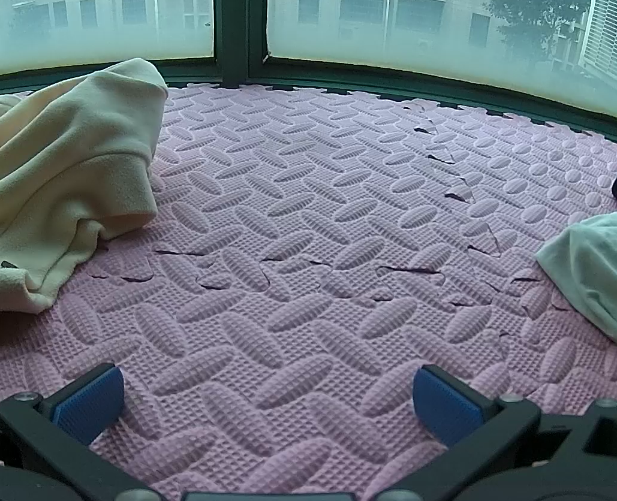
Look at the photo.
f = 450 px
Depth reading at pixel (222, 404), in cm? Roughly 14.8 cm.
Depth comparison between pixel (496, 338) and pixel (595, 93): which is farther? Pixel (595, 93).
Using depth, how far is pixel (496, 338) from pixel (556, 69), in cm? Roughly 44.3 cm.
